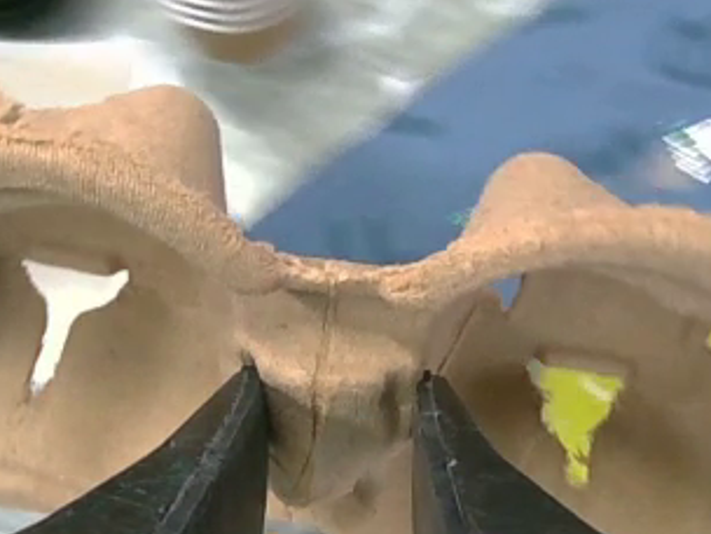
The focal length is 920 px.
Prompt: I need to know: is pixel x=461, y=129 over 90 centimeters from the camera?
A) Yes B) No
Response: B) No

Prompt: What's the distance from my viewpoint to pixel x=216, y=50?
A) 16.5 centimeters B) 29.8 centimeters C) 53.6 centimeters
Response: C) 53.6 centimeters

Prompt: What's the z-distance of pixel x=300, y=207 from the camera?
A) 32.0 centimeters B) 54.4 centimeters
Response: B) 54.4 centimeters

